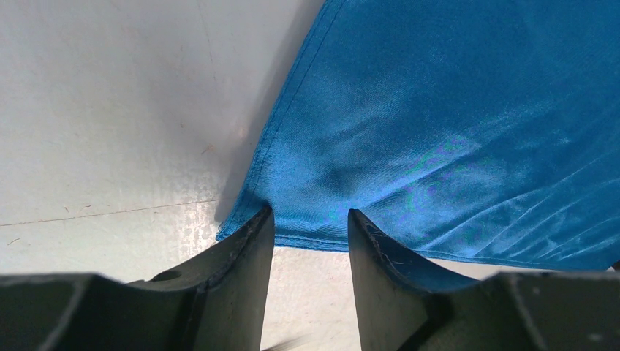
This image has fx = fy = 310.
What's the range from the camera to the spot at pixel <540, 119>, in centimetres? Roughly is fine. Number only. 16
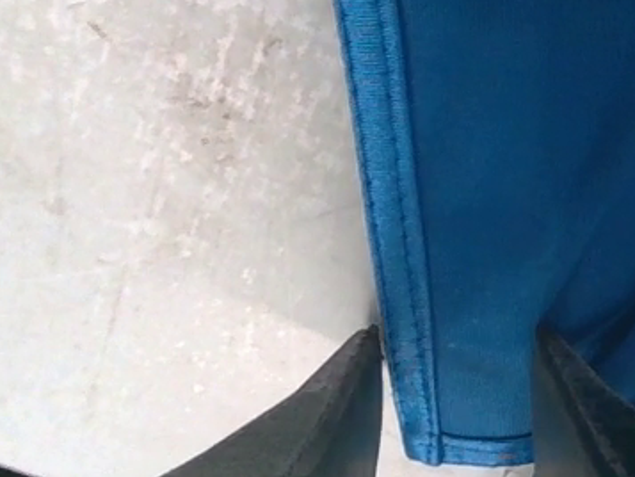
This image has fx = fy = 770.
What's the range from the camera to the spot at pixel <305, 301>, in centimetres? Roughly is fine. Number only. 15
